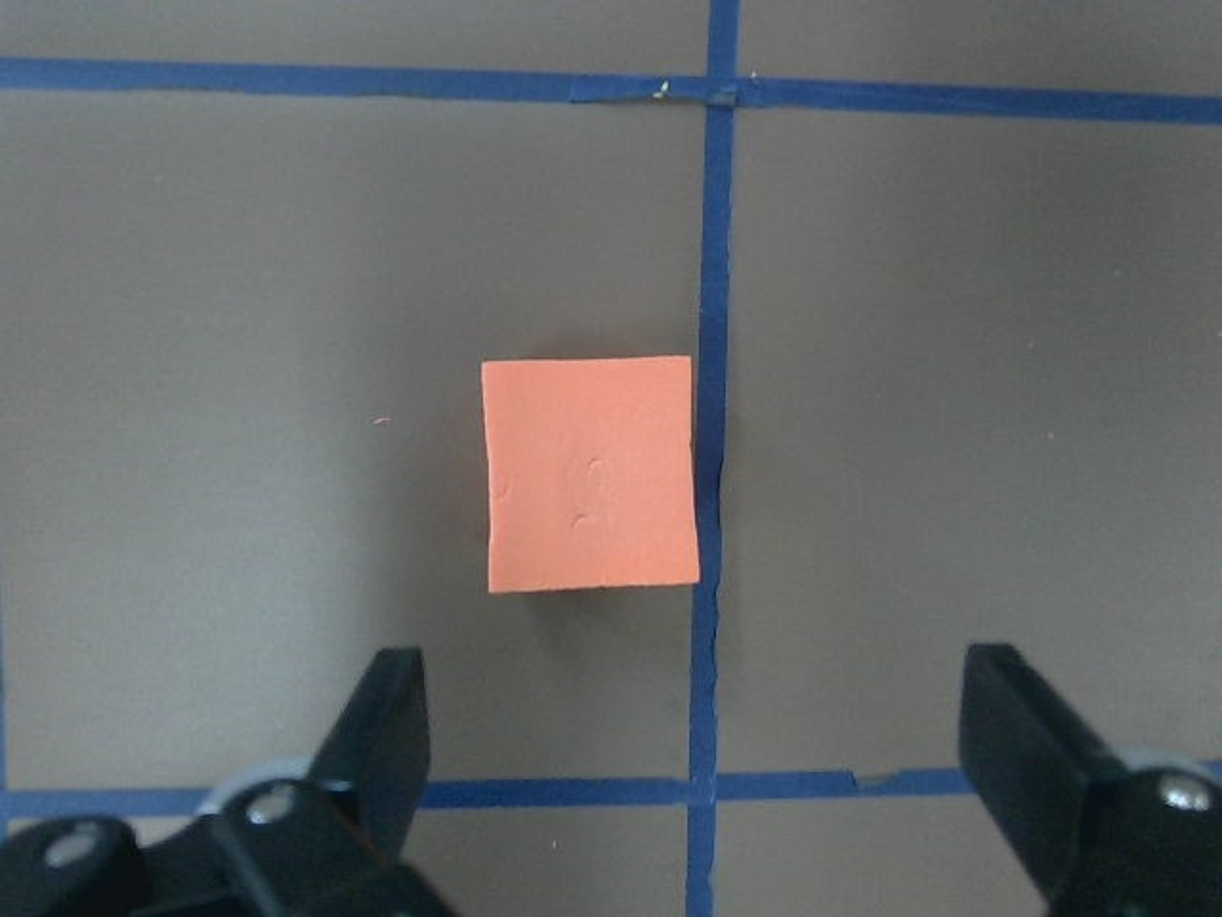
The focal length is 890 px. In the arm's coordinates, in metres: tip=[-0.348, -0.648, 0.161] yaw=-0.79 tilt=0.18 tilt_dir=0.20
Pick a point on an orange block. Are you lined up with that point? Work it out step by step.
Orange block: pixel (592, 507)
Spot straight below the gripper: (645, 580)
Error right in the picture ≈ -0.014 m
Error up in the picture ≈ 0.020 m
Picture right, in the arm's axes = (cos(yaw), sin(yaw)) = (cos(-0.79), sin(-0.79)) = (0.704, -0.710)
Picture up, in the arm's axes = (-sin(yaw), cos(yaw)) = (0.710, 0.704)
Move = error right × picture right + error up × picture up = -0.014 × (0.704, -0.710) + 0.020 × (0.710, 0.704) = (0.004, 0.024) m
New position = tip + move = (-0.348, -0.648) + (0.004, 0.024) = (-0.344, -0.624) m
Distance to move = √(0.004² + 0.024²) = 0.024 m
Lined up (within 0.02 m)? 0.024 ≥ 0.02, so no
